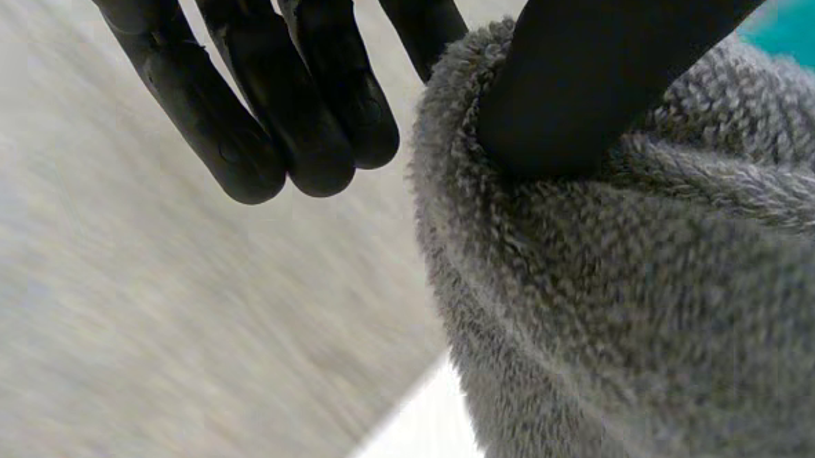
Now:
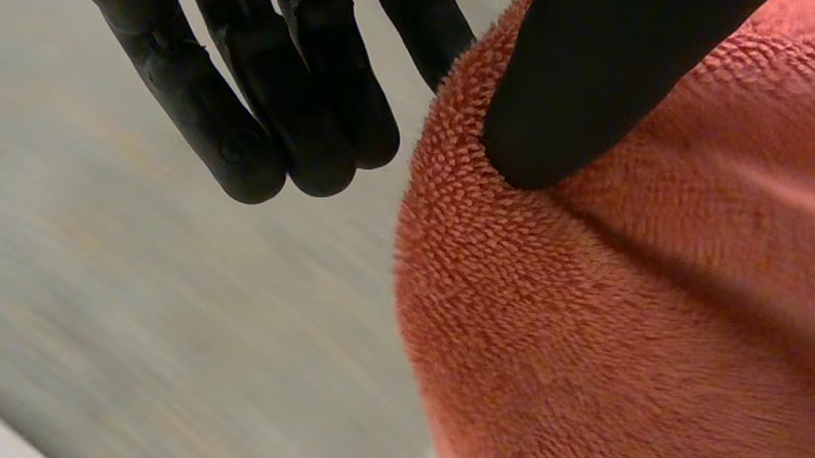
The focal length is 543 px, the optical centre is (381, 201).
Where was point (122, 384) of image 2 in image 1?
out of view
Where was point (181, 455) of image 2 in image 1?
out of view
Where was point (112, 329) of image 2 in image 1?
out of view
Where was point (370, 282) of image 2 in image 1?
out of view
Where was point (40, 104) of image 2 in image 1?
out of view
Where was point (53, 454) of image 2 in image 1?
out of view
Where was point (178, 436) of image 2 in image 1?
out of view
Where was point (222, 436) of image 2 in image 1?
out of view
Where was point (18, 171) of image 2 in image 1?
out of view
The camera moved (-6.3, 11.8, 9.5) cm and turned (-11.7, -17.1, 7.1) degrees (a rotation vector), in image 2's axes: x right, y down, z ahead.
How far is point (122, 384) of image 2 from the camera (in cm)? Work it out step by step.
Same point in image 1: out of view, so can't triangulate
Depth: about 51.5 cm
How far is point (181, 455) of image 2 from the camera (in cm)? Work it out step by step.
Same point in image 1: out of view, so can't triangulate
Depth: about 52.4 cm
